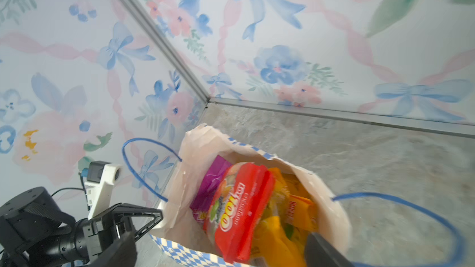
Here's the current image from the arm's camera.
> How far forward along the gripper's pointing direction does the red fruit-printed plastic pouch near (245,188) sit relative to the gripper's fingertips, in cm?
Approximately 16.2 cm
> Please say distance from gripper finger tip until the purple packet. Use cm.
Approximately 34.9 cm
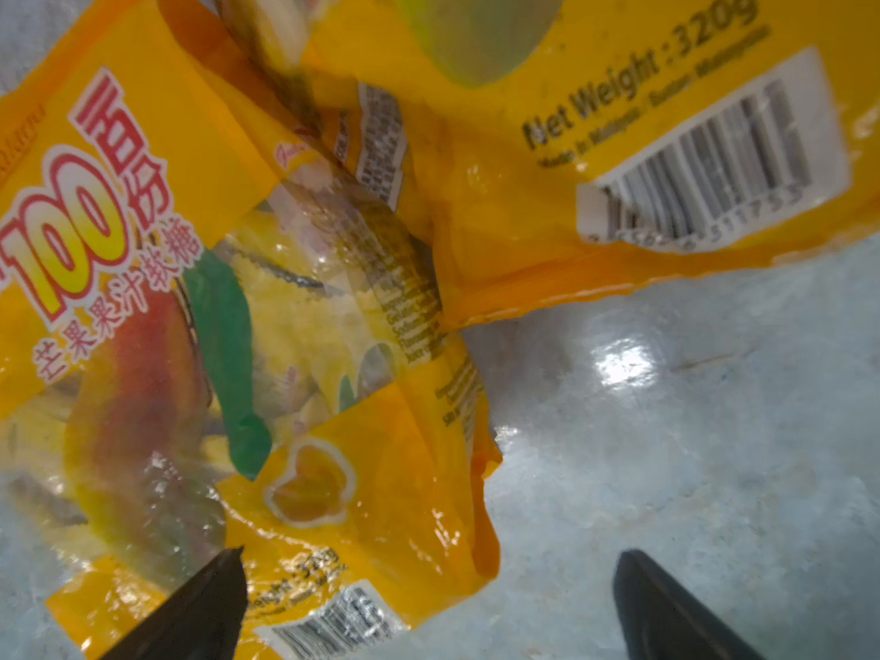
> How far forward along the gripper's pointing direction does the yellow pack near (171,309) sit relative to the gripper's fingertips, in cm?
Approximately 3.0 cm
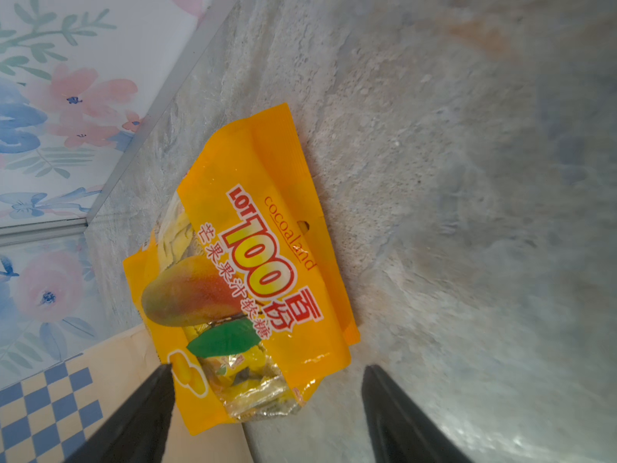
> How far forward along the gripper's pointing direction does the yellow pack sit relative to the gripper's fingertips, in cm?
Approximately 5.4 cm
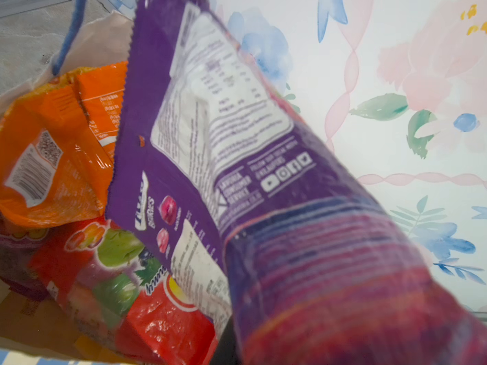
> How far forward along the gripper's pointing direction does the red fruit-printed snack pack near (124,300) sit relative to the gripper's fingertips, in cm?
Approximately 4.8 cm
